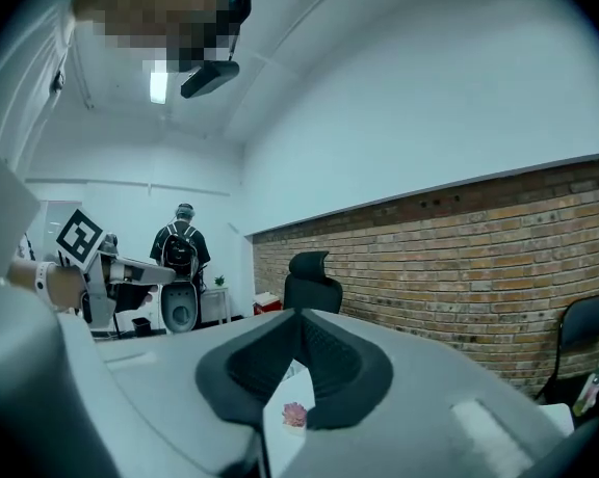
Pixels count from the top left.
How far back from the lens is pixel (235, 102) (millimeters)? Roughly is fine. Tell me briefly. Close to 1674 mm.
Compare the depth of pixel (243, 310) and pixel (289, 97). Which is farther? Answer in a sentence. The more distant is pixel (243, 310).
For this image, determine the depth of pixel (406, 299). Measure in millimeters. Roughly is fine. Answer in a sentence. The depth is 812 mm.
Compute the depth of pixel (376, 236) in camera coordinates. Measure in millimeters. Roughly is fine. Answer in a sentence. I'd estimate 974 mm.
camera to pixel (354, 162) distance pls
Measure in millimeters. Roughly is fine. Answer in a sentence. It's 937 mm away.
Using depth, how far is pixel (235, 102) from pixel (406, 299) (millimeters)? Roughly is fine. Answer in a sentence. It comes to 2874 mm.
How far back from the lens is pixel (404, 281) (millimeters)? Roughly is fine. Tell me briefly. Depth: 832 mm.
